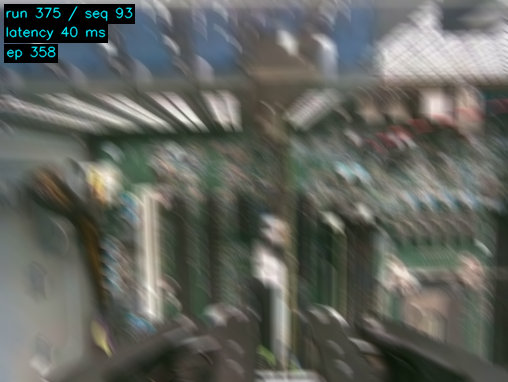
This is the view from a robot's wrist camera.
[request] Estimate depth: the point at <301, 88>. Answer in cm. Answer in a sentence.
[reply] The depth of the point at <301, 88> is 11 cm.
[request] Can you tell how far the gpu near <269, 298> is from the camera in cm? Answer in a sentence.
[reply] Measured from the camera, the gpu near <269, 298> is 13 cm away.
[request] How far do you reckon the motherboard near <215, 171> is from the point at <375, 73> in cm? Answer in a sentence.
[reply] The estimated distance from the point at <375, 73> to the motherboard near <215, 171> is 13 cm.
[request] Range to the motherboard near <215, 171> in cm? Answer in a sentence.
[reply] Seen from the camera, the motherboard near <215, 171> lies at a depth of 21 cm.
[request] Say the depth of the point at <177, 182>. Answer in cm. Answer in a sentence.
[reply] From where the picture was taken, the point at <177, 182> is about 21 cm away.
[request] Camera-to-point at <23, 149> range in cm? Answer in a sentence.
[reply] From the viewpoint of this photo, the point at <23, 149> is 15 cm away.
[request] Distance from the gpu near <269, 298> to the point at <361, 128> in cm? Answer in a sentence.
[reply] The direct distance between the point at <361, 128> and the gpu near <269, 298> works out to 14 cm.
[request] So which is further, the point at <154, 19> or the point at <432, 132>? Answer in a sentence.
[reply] Between the point at <154, 19> and the point at <432, 132>, the one lying at greater depth is the point at <432, 132>.
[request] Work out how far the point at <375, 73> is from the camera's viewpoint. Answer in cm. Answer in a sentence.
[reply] The range from the camera to the point at <375, 73> is 11 cm.
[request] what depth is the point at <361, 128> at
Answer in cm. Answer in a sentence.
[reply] The point at <361, 128> sits 21 cm from the camera.
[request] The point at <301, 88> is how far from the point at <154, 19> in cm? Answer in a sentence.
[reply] The vector from the point at <154, 19> to the point at <301, 88> has a length of 5 cm.
